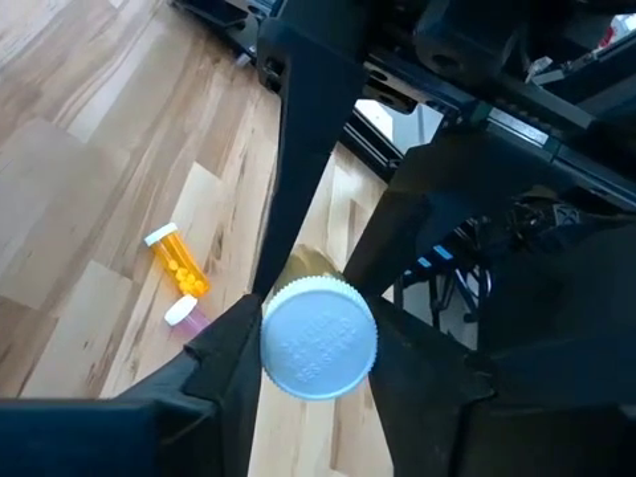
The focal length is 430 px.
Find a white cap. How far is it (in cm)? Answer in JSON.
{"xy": [319, 341], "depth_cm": 9.3}
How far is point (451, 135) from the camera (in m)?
0.138
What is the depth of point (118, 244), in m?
0.331
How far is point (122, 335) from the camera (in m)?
0.306
